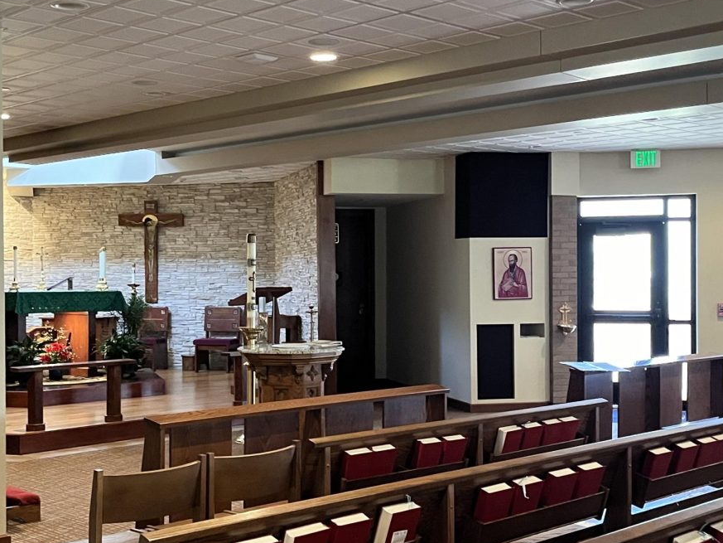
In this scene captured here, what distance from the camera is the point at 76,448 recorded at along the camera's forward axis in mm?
7617

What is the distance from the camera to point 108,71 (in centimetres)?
604

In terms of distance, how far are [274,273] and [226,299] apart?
0.93 m

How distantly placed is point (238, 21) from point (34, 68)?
1.76m

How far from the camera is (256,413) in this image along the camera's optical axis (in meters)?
4.37

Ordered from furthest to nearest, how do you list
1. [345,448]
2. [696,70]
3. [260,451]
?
[696,70] → [260,451] → [345,448]

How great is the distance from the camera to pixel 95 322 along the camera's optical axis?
10.8 metres

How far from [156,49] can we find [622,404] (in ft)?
13.8

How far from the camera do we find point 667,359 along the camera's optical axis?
7117mm

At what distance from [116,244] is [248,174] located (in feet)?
10.3

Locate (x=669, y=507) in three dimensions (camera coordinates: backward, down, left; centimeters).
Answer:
(-448, 115, -150)

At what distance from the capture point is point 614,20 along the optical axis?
4.89 metres

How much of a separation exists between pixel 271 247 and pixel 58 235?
320cm

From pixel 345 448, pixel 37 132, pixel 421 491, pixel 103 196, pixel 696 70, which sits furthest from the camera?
pixel 103 196

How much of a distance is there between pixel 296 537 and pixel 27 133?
289 inches

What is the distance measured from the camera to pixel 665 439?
3.95 meters

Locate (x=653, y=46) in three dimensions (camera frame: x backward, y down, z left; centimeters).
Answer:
(-497, -121, -156)

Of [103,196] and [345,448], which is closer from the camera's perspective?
[345,448]

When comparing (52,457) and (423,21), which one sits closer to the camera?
(423,21)

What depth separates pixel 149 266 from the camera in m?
12.9

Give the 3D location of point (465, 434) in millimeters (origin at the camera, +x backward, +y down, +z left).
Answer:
(-4211, 757, -479)

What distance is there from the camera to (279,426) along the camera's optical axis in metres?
4.63

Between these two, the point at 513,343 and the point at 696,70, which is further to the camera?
the point at 513,343
